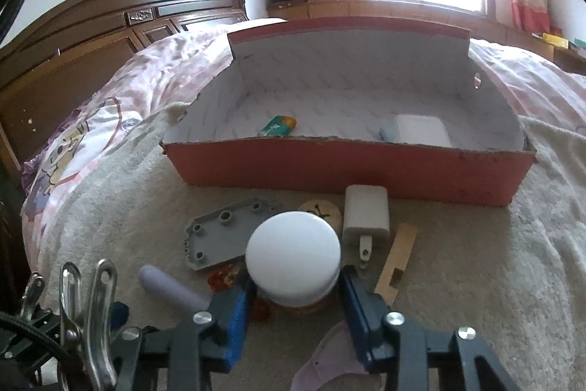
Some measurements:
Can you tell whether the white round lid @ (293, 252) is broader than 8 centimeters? No.
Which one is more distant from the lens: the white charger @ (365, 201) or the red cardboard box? The red cardboard box.
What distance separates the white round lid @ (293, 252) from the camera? ~10.1 centimeters.
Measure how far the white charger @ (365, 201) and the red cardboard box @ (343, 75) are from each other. ~19.1 centimeters.
